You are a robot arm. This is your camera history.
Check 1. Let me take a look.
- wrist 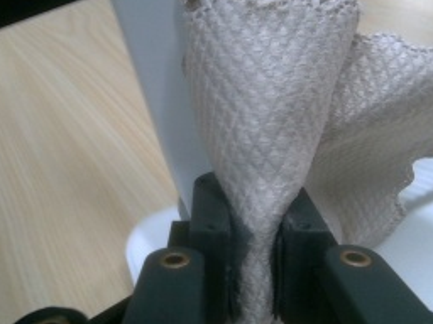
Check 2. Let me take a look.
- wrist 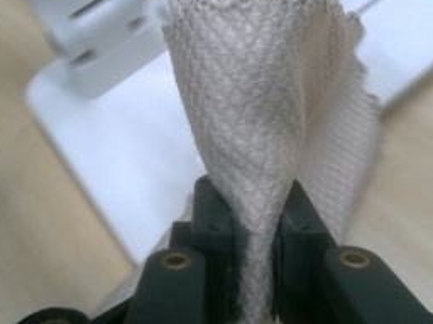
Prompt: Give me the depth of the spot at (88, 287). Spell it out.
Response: One hundred thirty-five millimetres

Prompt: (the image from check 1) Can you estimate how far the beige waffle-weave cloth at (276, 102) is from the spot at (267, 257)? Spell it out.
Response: Thirty-four millimetres

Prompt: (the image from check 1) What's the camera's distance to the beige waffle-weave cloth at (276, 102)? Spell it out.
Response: Eighty millimetres

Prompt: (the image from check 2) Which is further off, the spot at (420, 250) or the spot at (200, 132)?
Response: The spot at (420, 250)

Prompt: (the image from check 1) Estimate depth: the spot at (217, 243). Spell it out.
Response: Seventy-four millimetres

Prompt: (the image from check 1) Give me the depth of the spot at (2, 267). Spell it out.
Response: One hundred fifty-nine millimetres

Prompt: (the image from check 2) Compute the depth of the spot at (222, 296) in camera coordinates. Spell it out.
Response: Seventy-seven millimetres

